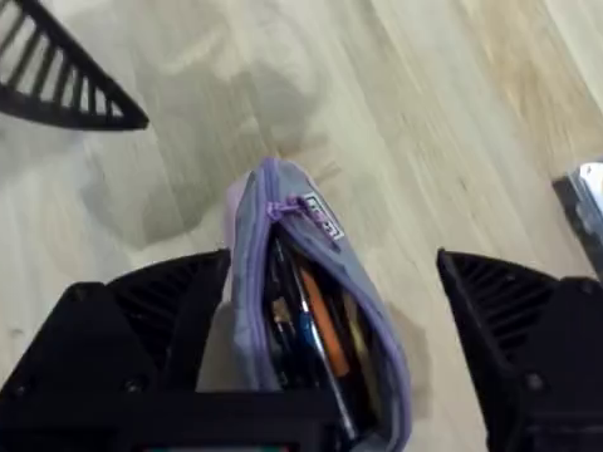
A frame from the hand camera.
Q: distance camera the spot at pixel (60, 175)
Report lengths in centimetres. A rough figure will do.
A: 37 cm
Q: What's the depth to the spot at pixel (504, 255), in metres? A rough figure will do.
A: 0.39 m
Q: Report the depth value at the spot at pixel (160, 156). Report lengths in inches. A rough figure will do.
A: 15 in
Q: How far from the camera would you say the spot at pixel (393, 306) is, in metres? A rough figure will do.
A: 0.37 m
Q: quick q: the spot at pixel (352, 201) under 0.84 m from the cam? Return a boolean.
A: true
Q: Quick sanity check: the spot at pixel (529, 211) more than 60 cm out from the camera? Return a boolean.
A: false
